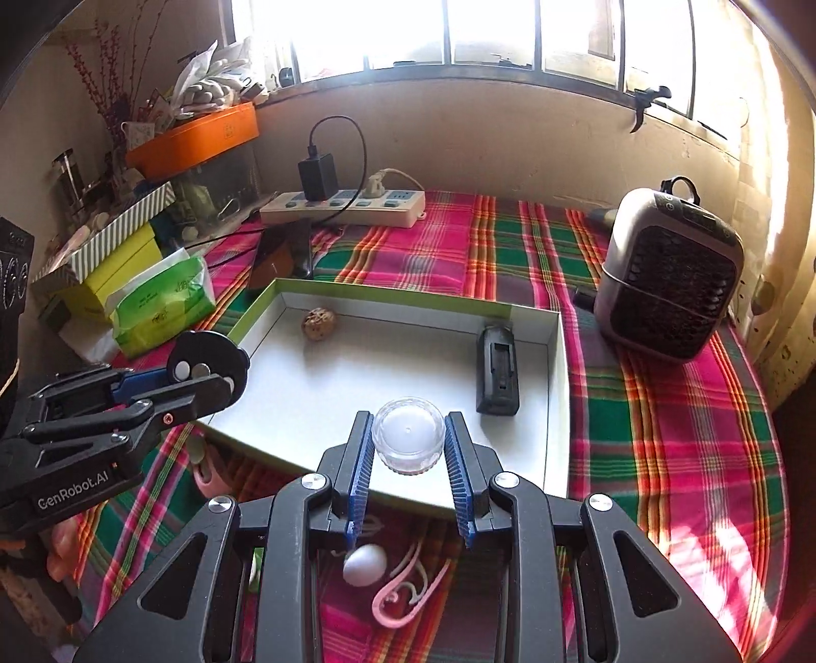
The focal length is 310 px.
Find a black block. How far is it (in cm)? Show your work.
Position in the image: (498, 378)
Edges: (476, 369), (517, 369)
Size in the image = 517 − 476 = 41 px
Physical size ≈ 2.7 cm
Distance from the camera = focal length × physical size / size in the image = 310 × 2.7 / 41 = 20.4 cm
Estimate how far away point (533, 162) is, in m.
0.416
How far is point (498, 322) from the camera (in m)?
0.229
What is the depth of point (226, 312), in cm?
29.3
